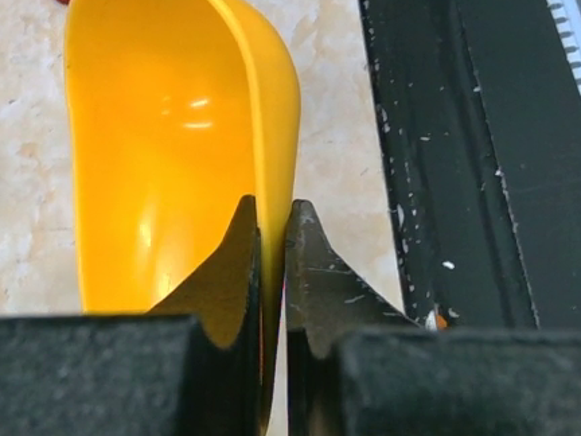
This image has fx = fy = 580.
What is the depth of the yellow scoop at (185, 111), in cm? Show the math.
Actual span ≈ 6.1 cm
Edge pixels: (70, 111), (299, 111)
Span in pixels = 299 − 70 = 229 px
Depth = focal length × actual span ÷ span in pixels = 580 × 6.1 ÷ 229 = 15.4 cm
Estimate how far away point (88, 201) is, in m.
0.153
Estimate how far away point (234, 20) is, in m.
0.126
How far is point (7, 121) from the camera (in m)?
0.488
